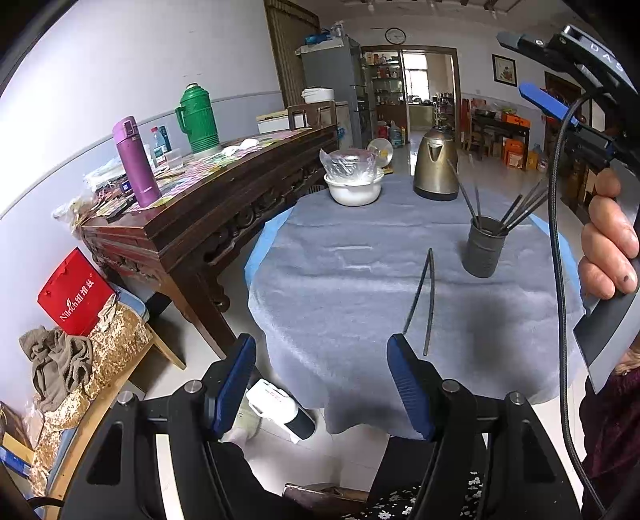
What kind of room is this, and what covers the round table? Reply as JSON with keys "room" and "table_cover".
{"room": "living or dining area of a home", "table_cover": "grey cloth"}
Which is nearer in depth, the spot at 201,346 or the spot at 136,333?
The spot at 136,333
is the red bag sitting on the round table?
No, it's over on the left by the wall, not on the round table.
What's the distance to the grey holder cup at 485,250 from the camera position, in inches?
Approximately 15.1 inches
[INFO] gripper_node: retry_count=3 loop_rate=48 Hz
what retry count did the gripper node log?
3 retries
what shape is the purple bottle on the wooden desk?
It's a tall, slim cylinder.
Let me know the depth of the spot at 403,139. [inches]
Approximately 151.4 inches
